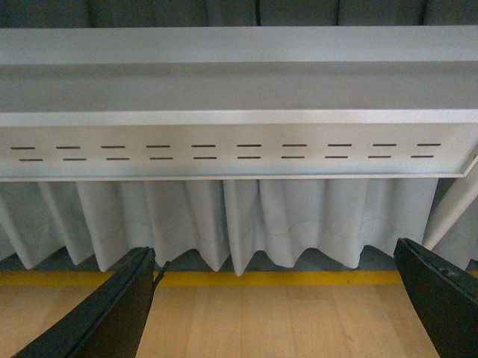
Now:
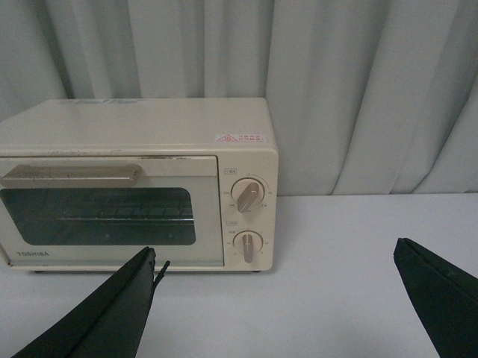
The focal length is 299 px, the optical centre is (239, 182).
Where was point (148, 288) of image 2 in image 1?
on the gripper
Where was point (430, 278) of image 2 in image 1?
on the gripper
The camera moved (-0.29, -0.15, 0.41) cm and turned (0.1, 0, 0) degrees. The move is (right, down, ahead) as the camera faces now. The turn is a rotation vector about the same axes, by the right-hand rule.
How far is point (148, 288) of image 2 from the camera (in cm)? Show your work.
Same point in image 1: it moves with the camera, so can't triangulate
Depth by eye ~ 9.3 cm
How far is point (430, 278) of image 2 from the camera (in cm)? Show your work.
Same point in image 1: it moves with the camera, so can't triangulate
Depth by eye ~ 8.3 cm
